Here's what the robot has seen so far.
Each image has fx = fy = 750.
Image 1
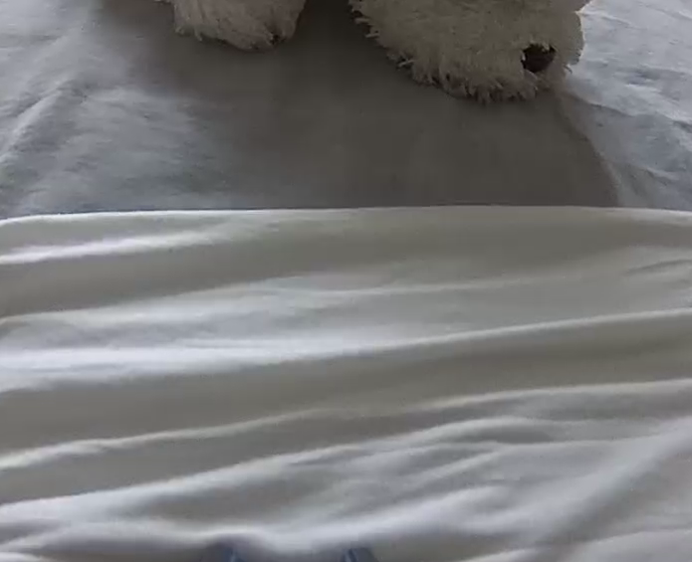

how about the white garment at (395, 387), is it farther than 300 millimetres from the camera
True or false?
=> false
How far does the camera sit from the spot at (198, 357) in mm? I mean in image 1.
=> 185
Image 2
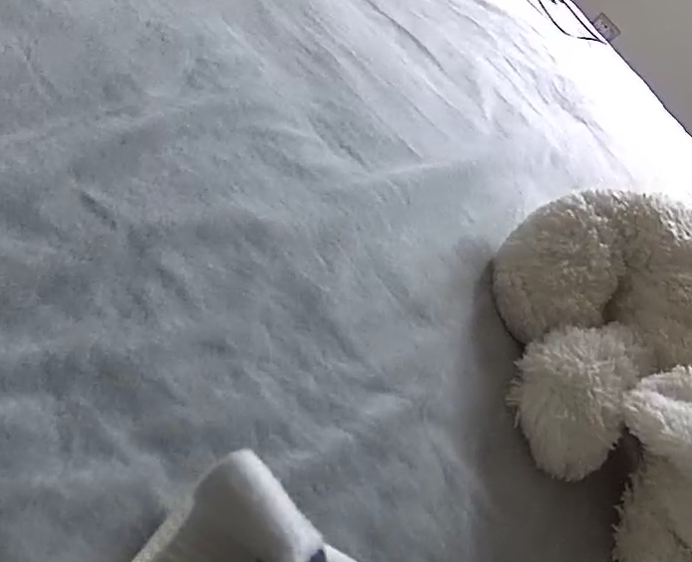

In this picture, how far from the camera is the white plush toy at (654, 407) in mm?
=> 329
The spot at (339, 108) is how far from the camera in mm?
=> 446
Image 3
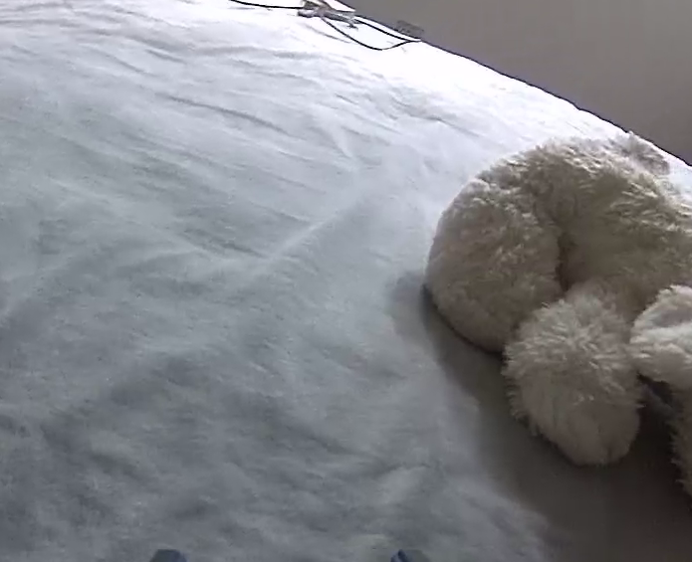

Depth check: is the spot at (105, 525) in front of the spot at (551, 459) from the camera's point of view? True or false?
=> true
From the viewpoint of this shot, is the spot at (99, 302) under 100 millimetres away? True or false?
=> false
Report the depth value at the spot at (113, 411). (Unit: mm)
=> 245
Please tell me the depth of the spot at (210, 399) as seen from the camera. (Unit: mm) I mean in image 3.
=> 267
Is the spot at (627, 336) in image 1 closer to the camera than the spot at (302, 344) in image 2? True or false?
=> true
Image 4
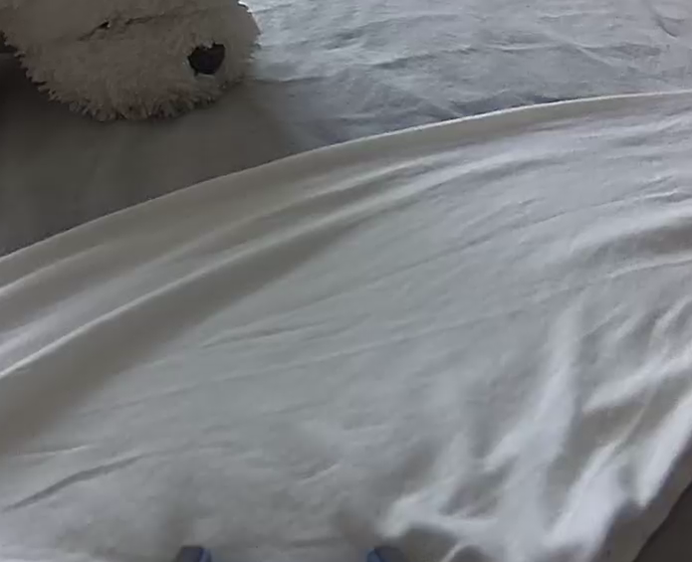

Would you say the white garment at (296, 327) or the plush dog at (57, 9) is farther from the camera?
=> plush dog
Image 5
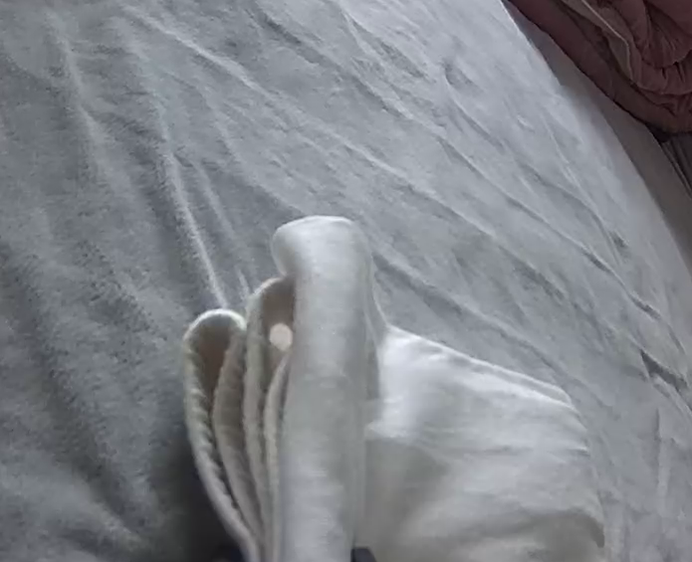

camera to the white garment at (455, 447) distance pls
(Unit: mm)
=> 193
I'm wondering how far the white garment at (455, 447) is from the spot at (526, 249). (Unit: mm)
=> 216
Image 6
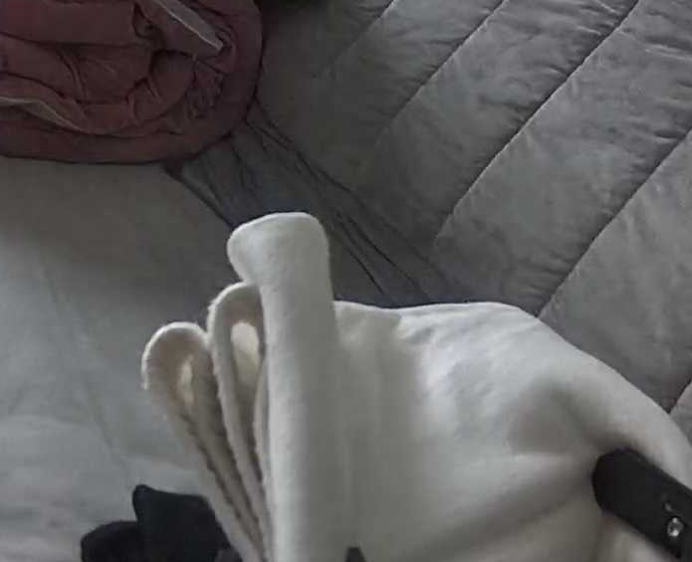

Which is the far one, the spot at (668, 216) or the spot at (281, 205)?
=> spot at (281, 205)
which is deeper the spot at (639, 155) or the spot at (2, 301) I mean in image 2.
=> spot at (639, 155)
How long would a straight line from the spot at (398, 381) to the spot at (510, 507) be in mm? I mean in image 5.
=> 48
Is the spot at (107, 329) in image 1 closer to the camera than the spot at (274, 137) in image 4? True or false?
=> true
